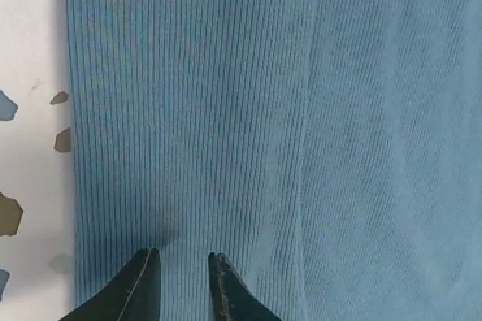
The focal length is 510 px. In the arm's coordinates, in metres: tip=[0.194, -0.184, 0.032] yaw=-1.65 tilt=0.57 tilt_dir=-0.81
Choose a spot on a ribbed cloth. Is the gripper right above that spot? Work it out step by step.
Ribbed cloth: at (346, 70)
Where the gripper would land: (157, 223)
Gap right in the picture ≈ 0.071 m
Gap up in the picture ≈ 0.045 m
Picture right, in the arm's axes = (cos(yaw), sin(yaw)) = (cos(-1.65), sin(-1.65)) = (-0.079, -0.997)
Picture up, in the arm's axes = (-sin(yaw), cos(yaw)) = (0.997, -0.079)
Move = gap right · picture right + gap up · picture up = 0.071 · (-0.079, -0.997) + 0.045 · (0.997, -0.079) = (0.039, -0.074) m
Goal = tip + move = (0.194, -0.184) + (0.039, -0.074) = (0.233, -0.258) m
Distance to move = √(0.039² + (-0.074)²) = 0.084 m
Lined up (within 0.02 m)? 0.084 ≥ 0.02, so no
